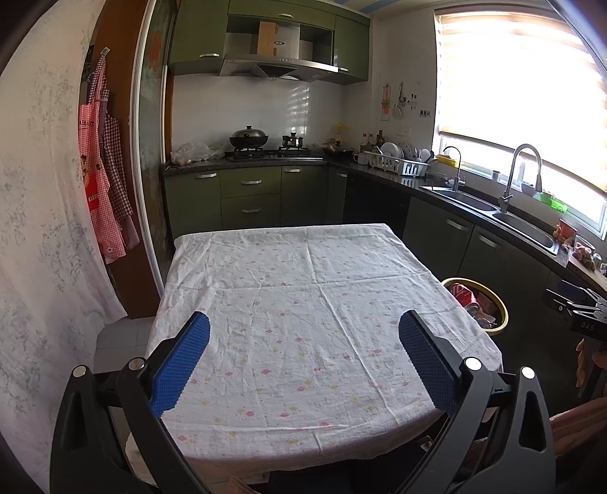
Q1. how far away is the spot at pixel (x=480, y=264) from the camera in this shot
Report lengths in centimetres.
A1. About 77.6 centimetres from the camera.

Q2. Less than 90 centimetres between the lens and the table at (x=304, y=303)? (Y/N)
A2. Y

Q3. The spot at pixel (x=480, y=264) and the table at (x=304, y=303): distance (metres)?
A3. I get 0.840 metres.

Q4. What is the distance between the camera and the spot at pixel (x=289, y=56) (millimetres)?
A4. 1425 millimetres.

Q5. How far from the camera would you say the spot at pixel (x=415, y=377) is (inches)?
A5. It's 10.6 inches away.

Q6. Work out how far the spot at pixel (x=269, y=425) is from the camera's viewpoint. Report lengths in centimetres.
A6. It's about 21.2 centimetres away.

